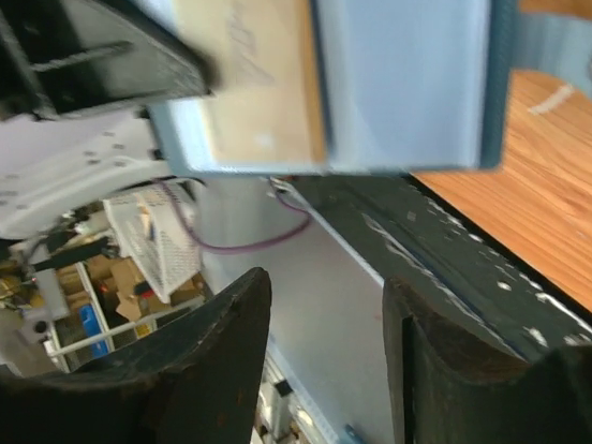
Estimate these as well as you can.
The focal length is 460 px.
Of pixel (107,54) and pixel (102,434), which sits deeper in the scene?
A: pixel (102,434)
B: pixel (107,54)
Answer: B
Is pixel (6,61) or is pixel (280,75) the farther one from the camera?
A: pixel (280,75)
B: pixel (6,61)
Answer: B
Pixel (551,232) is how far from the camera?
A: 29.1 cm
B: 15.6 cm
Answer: A
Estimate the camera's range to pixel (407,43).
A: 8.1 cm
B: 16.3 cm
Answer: B
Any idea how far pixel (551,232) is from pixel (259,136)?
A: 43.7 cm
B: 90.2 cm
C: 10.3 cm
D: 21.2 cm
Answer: D
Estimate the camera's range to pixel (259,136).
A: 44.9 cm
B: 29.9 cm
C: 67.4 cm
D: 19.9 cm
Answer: D
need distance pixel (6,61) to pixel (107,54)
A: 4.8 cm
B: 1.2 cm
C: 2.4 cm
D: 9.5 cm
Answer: A
